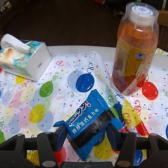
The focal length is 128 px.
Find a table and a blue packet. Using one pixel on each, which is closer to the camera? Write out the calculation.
Table: at (19, 101), depth ≈ 29.9 cm
Blue packet: at (88, 118), depth ≈ 13.9 cm
Compare the depths: 13.9 < 29.9
Closer to the camera: blue packet
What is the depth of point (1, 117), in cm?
28.7
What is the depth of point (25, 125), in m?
0.270
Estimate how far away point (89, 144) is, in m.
0.136
